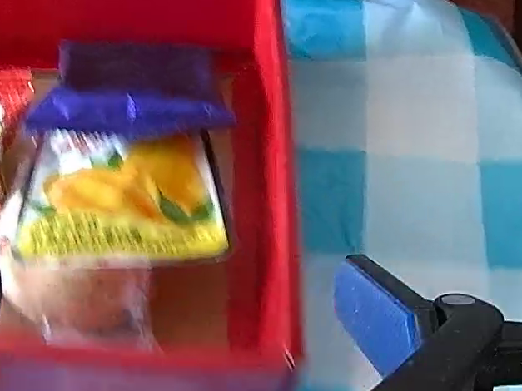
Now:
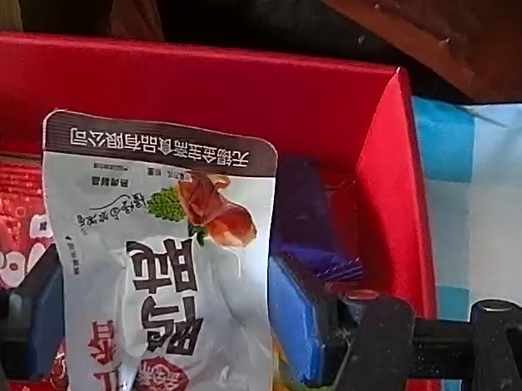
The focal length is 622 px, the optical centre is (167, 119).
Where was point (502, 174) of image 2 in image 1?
[395, 47]
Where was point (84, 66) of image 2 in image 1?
out of view
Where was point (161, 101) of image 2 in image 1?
[71, 8]
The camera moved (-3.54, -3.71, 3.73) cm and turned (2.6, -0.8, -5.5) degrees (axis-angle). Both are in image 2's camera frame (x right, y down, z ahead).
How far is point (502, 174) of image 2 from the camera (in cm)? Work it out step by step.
Match in image 1: (395, 47)
Lens distortion: too large to triangulate
Estimated depth ~ 26.5 cm
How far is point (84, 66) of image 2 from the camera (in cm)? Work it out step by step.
Match in image 1: out of view, so can't triangulate
Estimated depth ~ 25.9 cm
